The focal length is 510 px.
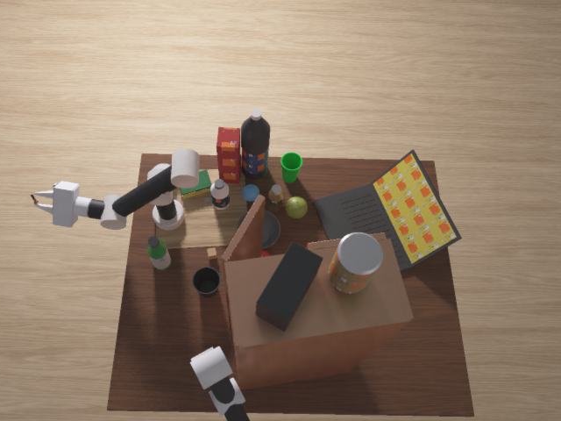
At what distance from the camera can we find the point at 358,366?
145.7 cm

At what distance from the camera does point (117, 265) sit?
90.40 inches

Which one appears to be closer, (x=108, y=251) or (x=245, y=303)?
(x=245, y=303)

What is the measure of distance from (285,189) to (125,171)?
114.5 centimetres

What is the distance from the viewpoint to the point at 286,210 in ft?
5.335

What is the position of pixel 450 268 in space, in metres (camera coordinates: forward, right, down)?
(1.606, 0.530, 0.182)

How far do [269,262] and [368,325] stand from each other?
0.674 ft

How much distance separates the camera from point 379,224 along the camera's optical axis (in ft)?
5.388

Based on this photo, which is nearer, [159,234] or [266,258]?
[266,258]

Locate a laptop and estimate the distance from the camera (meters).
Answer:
[393, 212], 1.637 meters

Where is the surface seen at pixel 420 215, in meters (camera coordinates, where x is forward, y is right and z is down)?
(1.562, 0.426, 0.015)

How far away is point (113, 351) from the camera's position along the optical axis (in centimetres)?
213.0

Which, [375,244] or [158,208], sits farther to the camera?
[158,208]

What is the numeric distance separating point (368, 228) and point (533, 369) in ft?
3.833

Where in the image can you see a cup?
[290,163]

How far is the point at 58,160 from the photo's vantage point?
2514 mm

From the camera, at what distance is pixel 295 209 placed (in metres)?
1.596

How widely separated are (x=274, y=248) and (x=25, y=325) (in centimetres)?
127.6

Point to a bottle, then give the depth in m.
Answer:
(159, 253), 1.432 m

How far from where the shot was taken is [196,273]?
4.814 feet
